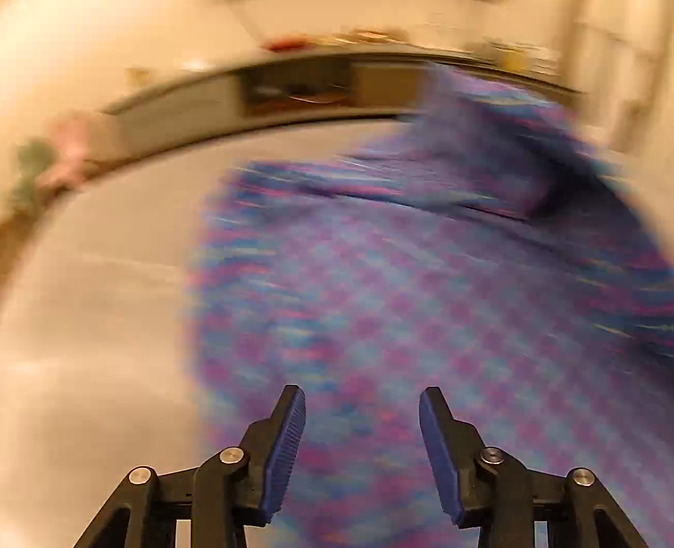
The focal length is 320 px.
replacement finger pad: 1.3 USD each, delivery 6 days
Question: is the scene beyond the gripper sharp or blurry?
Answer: It's blurry, with what looks like motion blur, while the gripper fingers are fairly sharp.

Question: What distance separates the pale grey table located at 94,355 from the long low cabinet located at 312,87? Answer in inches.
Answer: Measured point to point, the pale grey table located at 94,355 and the long low cabinet located at 312,87 are 58.2 inches apart.

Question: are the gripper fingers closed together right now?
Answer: No, they're apart.

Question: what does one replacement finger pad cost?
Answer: One replacement finger pad costs 1.3 USD.

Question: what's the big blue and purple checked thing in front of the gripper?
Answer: It's a piece of fabric, possibly a garment or blanket, with its far end bunched up.

